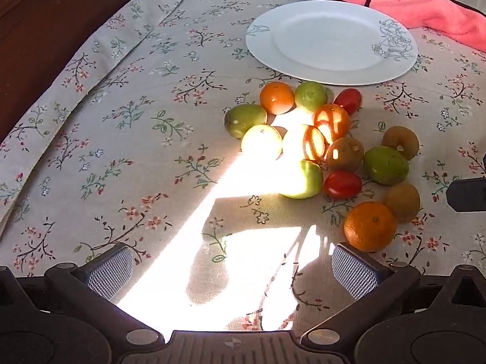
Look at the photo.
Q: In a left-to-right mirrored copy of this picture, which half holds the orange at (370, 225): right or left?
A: Left
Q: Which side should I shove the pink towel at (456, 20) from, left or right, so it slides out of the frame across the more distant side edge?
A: Right
